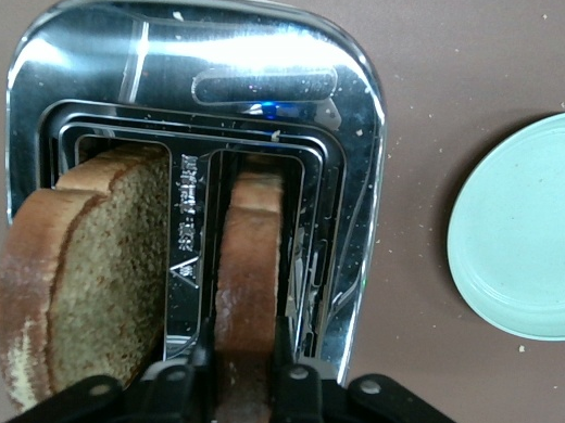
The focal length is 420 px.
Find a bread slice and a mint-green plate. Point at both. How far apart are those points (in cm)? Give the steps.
Bread slice: pixel (250, 248), depth ≈ 14.5 cm
Mint-green plate: pixel (532, 240), depth ≈ 35.6 cm
Gap in the image plane ≈ 23.0 cm
Depth gap = 35.6 − 14.5 = 21.1 cm
Total distance = √(gap in the image plane² + depth gap²) = √(23.0² + 21.1²) = 31.2 cm
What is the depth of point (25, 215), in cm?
13.4
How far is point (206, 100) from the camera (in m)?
0.155
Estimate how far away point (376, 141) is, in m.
0.160
